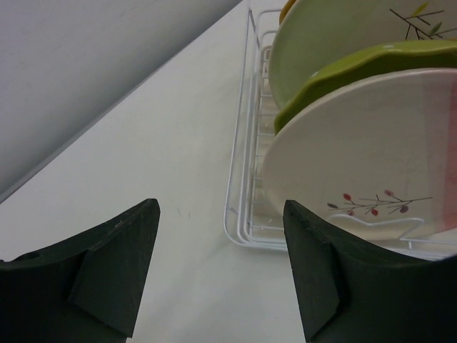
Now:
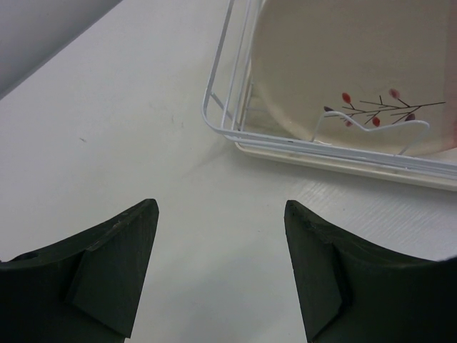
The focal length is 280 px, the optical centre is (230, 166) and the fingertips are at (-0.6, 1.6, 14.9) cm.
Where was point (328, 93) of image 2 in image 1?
[331, 194]
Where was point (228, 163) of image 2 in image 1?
[238, 253]
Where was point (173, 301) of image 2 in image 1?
out of view
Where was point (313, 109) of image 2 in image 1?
[317, 205]
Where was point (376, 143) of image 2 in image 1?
[377, 230]
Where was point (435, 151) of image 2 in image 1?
[429, 233]
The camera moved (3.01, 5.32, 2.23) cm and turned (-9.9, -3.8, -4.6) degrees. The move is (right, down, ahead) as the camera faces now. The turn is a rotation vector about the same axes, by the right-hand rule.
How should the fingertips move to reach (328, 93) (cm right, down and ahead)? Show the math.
Same point in image 1: (331, 194)
Lens distortion: small
Corrected for the turn = (331, 194) rotated by (9.9, 3.8, 4.6) degrees = (351, 155)
Parallax in y = 155 − 93 = 62 px
Pixels from centre = 155 − 166 = -11 px
Depth = (focal length × move down − pixels from centre × move ahead) ÷ parallax = (280 × 5.32 − (-11) × 2.23) ÷ 62 = (1489.6 − (-24.53)) ÷ 62 = 1514.13 ÷ 62 = 24.4 cm
Right of the camera = (x − centre x) × depth ÷ focal length = (328 − 230) × 24.4 ÷ 280 = 8.5 cm
Down from the camera = (y − centre y) × depth ÷ focal length = (93 − 166) × 24.4 ÷ 280 = -6.4 cm
Offset = (right, down, depth) − fingertips = (8.5, -6.4, 24.4) − (-0.6, 1.6, 14.9) = (9.1, -8.0, 9.5) cm
Between the fingers? no
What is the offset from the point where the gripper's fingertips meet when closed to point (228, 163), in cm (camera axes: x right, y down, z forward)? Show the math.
Same point in image 1: (238, 253)
Lens distortion: small
Corrected for the turn = (238, 253) rotated by (9.9, 3.8, 4.6) degrees = (251, 203)
Parallax in y = 203 − 163 = 40 px
Pixels from centre = 203 − 166 = 37 px
Depth = (focal length × move down − pixels from centre × move ahead) ÷ parallax = (280 × 5.32 − 37 × 2.23) ÷ 40 = (1489.6 − 82.51) ÷ 40 = 1407.09 ÷ 40 = 35.2 cm
Right of the camera = (x − centre x) × depth ÷ focal length = (228 − 230) × 35.2 ÷ 280 = -0.3 cm
Down from the camera = (y − centre y) × depth ÷ focal length = (163 − 166) × 35.2 ÷ 280 = -0.4 cm
Offset = (right, down, depth) − fingertips = (-0.3, -0.4, 35.2) − (-0.6, 1.6, 14.9) = (0.3, -2.0, 20.3) cm
Between the fingers? no
